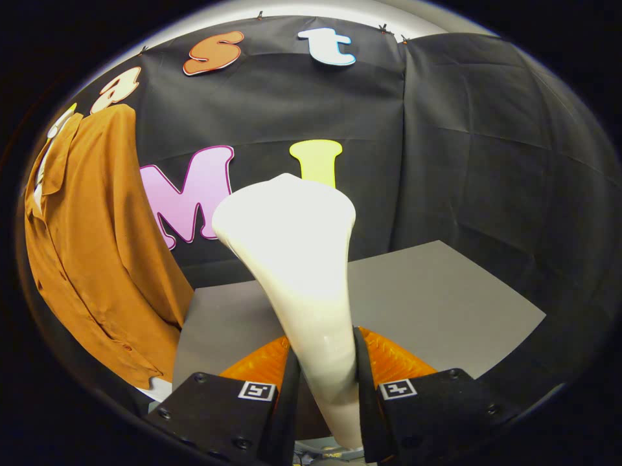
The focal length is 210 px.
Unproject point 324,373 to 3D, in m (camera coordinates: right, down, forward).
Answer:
(0.006, 0.091, 0.095)

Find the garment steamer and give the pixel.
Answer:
(304, 279)

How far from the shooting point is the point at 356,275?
32.5 cm

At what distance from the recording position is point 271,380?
0.243 feet

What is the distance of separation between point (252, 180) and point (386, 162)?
0.520 meters

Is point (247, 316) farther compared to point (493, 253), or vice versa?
point (493, 253)

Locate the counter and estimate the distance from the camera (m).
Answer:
(447, 298), 0.250 m

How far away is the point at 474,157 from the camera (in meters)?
0.535

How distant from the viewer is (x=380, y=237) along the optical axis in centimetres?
92.9

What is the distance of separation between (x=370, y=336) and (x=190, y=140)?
2.255 ft

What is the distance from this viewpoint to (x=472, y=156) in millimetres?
542

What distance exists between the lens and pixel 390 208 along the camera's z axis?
34.53 inches

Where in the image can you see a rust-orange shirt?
(97,252)

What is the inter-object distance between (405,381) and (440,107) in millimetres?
917

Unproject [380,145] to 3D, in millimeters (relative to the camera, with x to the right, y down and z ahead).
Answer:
(262, -395, 728)

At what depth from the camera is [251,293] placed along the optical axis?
1.090ft

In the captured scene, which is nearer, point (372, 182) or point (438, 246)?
point (438, 246)

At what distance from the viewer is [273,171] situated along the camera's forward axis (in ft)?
2.124

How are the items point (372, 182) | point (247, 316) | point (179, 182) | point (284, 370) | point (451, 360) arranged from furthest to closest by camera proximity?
1. point (372, 182)
2. point (179, 182)
3. point (247, 316)
4. point (451, 360)
5. point (284, 370)

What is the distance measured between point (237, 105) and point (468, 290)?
77.7cm
